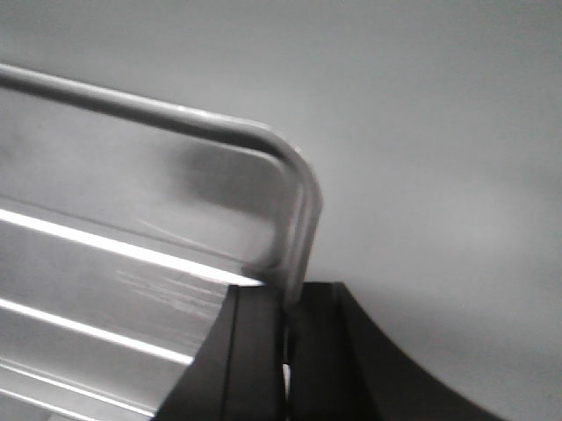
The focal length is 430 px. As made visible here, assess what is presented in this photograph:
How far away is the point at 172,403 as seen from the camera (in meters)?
0.067

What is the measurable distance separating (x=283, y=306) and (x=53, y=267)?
0.359ft

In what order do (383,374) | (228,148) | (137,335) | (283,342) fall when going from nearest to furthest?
(383,374), (283,342), (228,148), (137,335)

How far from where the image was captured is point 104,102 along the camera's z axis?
15.1 centimetres

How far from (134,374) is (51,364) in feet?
0.114

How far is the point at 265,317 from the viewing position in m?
0.095

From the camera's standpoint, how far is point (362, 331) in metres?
0.088

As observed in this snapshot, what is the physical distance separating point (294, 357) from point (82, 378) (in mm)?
129

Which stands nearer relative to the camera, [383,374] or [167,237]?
[383,374]

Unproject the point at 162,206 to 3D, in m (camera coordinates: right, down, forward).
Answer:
(-0.043, 0.004, 0.157)

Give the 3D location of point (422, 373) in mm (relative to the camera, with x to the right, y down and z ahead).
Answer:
(24, 30, 74)

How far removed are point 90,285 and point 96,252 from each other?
1.5 cm

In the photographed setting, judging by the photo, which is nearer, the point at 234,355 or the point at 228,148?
the point at 234,355

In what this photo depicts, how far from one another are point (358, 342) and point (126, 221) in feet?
0.356

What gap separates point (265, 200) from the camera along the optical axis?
0.471 ft

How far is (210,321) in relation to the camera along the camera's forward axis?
0.167 m

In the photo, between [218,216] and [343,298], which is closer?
[343,298]

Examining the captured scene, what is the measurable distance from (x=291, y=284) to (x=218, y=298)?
5.7 centimetres

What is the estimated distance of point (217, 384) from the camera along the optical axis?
0.074m

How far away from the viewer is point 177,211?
156 mm

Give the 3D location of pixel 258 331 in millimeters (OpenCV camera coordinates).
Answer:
(-4, 28, 91)

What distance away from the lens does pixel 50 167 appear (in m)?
0.159

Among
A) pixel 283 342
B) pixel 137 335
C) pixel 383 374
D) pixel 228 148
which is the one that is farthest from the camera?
pixel 137 335
